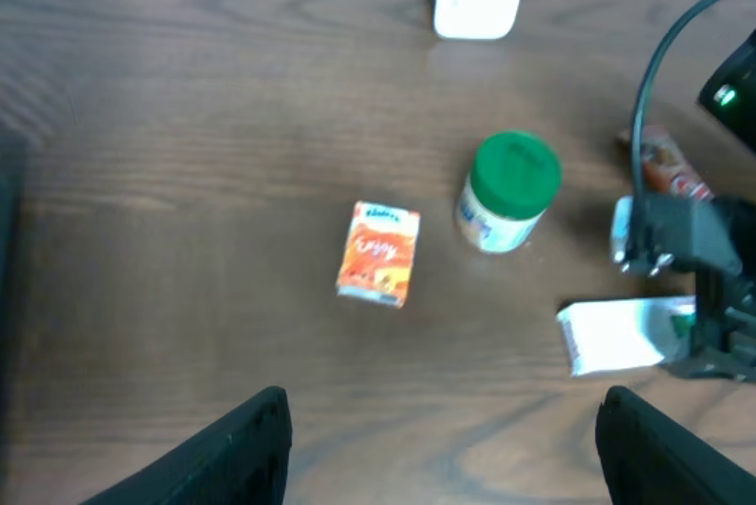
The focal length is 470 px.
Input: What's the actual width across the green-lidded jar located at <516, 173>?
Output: ~6.1 cm.
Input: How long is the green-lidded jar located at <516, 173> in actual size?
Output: ~10.0 cm.
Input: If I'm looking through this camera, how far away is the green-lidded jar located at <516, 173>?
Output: ~34.2 cm.
